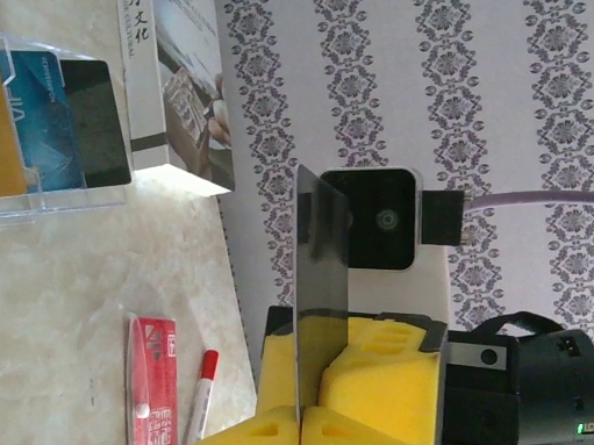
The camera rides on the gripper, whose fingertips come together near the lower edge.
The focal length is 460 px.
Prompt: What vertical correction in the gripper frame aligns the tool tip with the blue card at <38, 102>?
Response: Up: 3.9 cm

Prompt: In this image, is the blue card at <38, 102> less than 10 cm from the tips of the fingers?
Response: Nope

